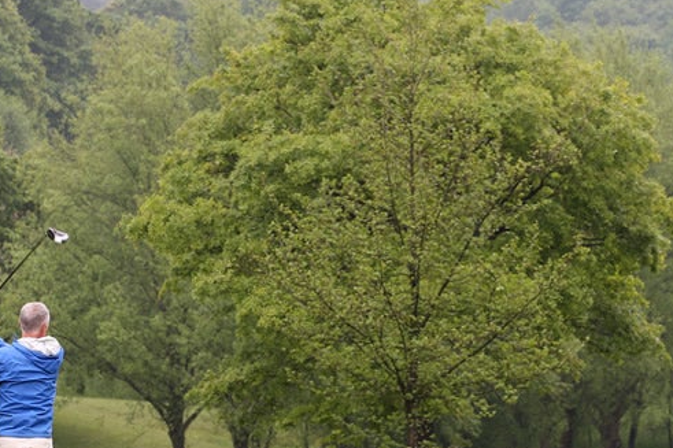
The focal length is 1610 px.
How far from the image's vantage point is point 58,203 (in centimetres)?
5866

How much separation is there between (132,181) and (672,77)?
857 inches

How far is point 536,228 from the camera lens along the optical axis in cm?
3688

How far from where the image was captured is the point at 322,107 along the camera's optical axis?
39792 millimetres

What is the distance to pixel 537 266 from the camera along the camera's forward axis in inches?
1319

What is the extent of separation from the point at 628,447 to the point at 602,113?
3625cm

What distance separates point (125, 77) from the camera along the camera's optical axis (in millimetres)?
62027

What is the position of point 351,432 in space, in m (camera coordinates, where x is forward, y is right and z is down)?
(35.30, 0.33, 4.57)

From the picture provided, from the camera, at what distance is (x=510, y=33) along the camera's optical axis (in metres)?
41.7

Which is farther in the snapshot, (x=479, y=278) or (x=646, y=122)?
(x=646, y=122)

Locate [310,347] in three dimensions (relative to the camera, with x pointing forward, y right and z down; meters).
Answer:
(31.09, -0.50, 2.38)

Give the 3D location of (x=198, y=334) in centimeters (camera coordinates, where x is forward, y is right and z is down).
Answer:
(5444, -469, 376)

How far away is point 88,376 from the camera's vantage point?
56.8m

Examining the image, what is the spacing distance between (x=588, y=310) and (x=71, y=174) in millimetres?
25643

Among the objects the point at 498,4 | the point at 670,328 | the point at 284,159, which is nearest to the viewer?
the point at 284,159

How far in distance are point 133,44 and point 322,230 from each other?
3804 centimetres

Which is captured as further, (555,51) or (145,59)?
(145,59)

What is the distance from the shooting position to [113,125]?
58.9 metres

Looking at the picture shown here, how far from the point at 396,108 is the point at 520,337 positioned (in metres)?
5.81

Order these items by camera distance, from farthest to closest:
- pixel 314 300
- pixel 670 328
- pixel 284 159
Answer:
pixel 670 328, pixel 284 159, pixel 314 300

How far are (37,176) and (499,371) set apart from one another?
37036 mm

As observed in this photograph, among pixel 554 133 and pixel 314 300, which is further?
pixel 554 133

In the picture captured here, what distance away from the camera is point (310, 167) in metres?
36.6
